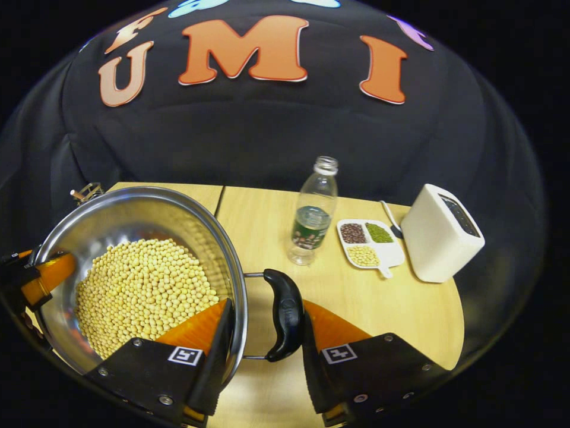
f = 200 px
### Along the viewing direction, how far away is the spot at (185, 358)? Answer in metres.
approximately 0.050 metres

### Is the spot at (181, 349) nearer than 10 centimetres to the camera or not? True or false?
true

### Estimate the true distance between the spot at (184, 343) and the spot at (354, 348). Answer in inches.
approximately 3.2 inches

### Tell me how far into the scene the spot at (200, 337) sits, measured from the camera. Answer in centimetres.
approximately 7.6 centimetres

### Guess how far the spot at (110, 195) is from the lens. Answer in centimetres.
approximately 17.5 centimetres

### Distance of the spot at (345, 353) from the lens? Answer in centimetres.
approximately 6.0 centimetres

